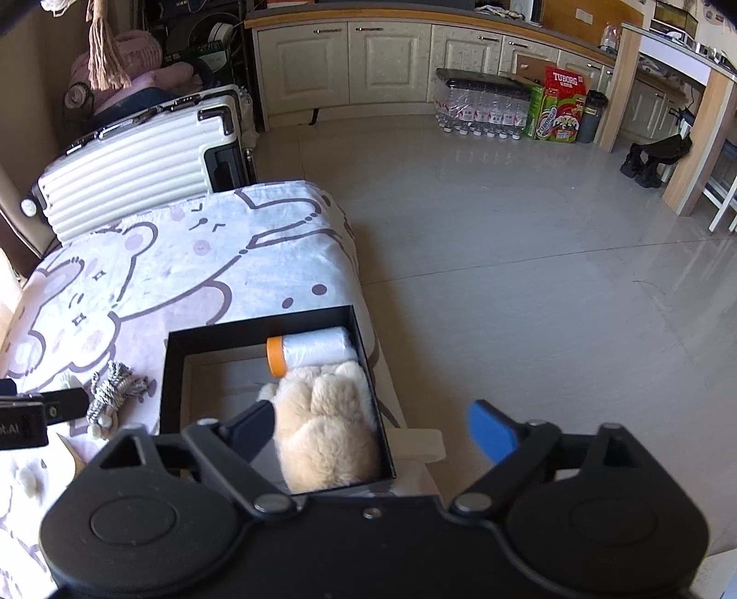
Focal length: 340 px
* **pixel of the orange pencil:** orange pencil not found
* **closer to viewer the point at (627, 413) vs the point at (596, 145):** the point at (627, 413)
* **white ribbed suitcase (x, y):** (129, 157)
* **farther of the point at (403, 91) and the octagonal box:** not in this picture
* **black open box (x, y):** (171, 392)
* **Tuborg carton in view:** 1
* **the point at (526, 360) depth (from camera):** 58.4 cm
